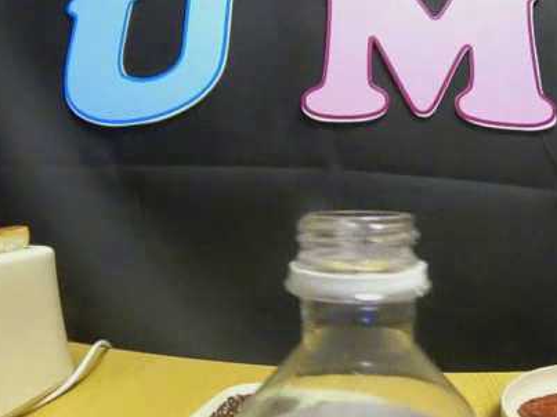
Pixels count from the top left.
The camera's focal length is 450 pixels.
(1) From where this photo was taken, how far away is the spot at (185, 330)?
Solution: roughly 61.8 cm
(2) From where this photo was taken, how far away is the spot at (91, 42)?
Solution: roughly 65.9 cm
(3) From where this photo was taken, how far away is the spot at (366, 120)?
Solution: roughly 57.6 cm
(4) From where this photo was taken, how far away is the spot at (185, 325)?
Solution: roughly 61.7 cm
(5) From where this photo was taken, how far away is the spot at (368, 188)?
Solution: roughly 57.3 cm
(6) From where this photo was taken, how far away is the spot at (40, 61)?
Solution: roughly 67.9 cm
